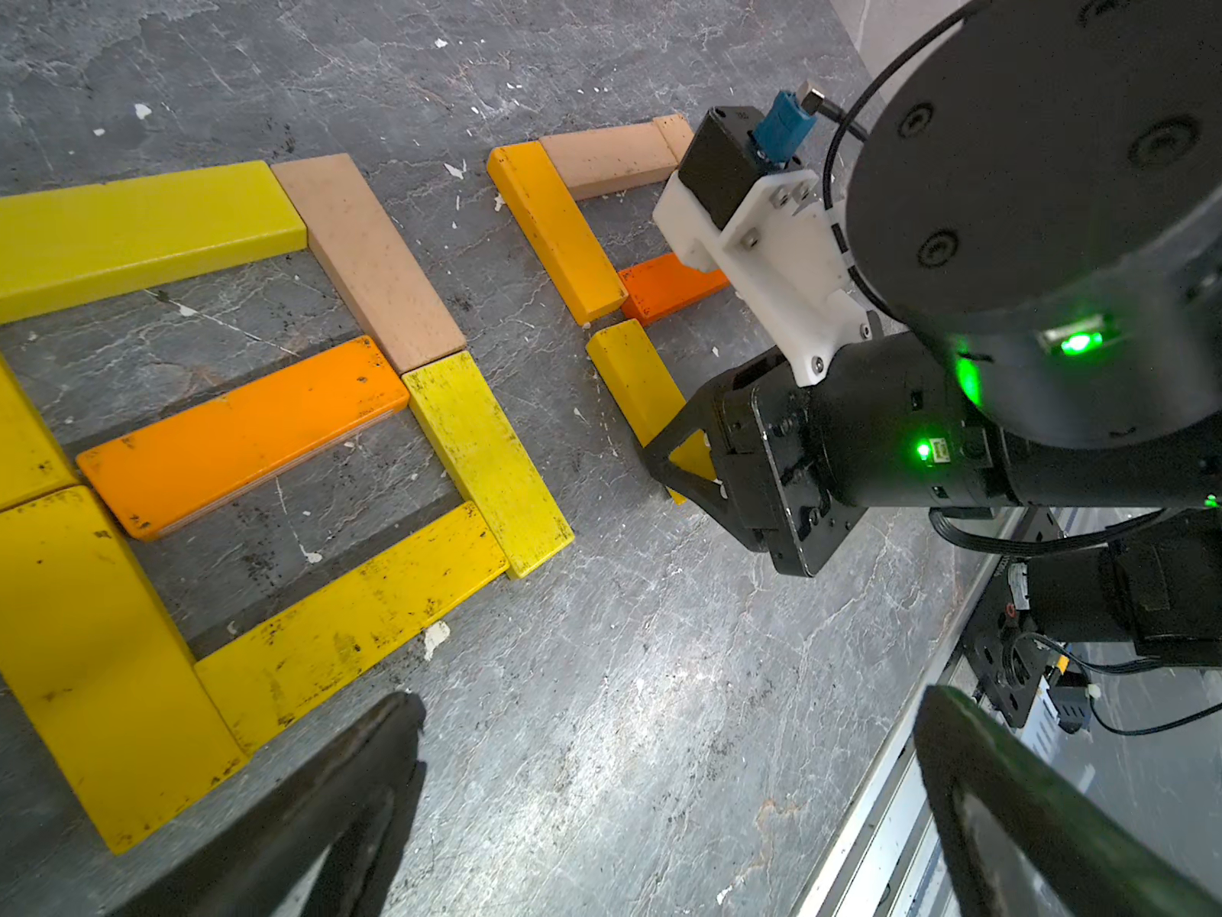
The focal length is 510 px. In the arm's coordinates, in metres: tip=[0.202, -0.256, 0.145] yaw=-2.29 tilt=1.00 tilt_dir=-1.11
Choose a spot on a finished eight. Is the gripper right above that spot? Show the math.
Finished eight: at (489, 461)
Where the gripper would land: (497, 705)
Error right in the picture: about -0.020 m
Error up in the picture: about 0.085 m
Picture right, in the arm's axes = (cos(yaw), sin(yaw)) = (cos(-2.29), sin(-2.29)) = (-0.659, -0.752)
Picture up, in the arm's axes = (-sin(yaw), cos(yaw)) = (0.752, -0.659)
Move = error right * picture right + error up * picture up = -0.020 * (-0.659, -0.752) + 0.085 * (0.752, -0.659) = (0.077, -0.041) m
Goal = tip + move = (0.202, -0.256) + (0.077, -0.041) = (0.279, -0.297) m
Length of the move = sqrt(0.077^2 + (-0.041)^2) = 0.087 m
Lined up (within 0.02 m)? 0.087 >= 0.02, so no
